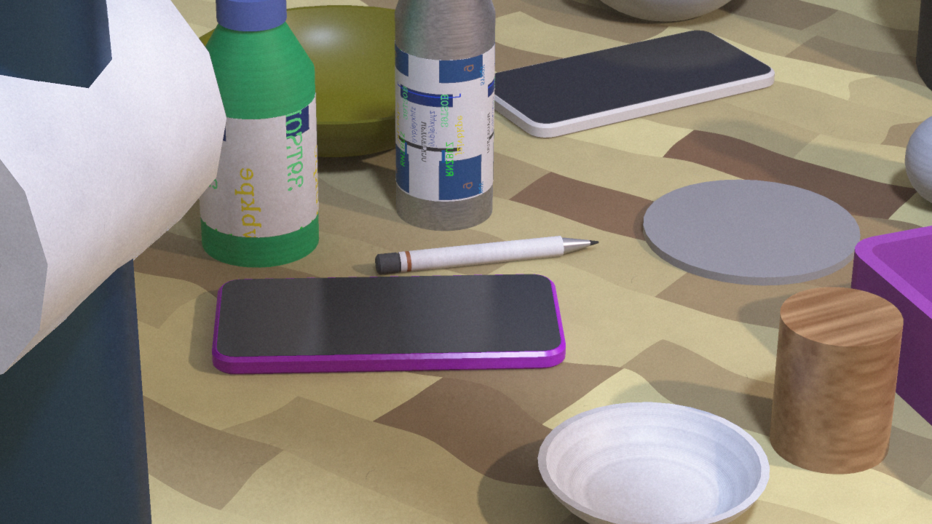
How distant is the phone at x=387, y=324 from the bottle at x=262, y=140 (meters)? Answer: 0.100
Which is closer to the camera if you compare the bottle at x=262, y=140 and the cylinder at x=835, y=380? Answer: cylinder
Please compare point x=12, y=409 and point x=699, y=432 and say which is nearer to the camera. Answer: point x=12, y=409
Along the viewing direction, how far away is the phone at x=387, y=324 (meters)? Answer: 0.916
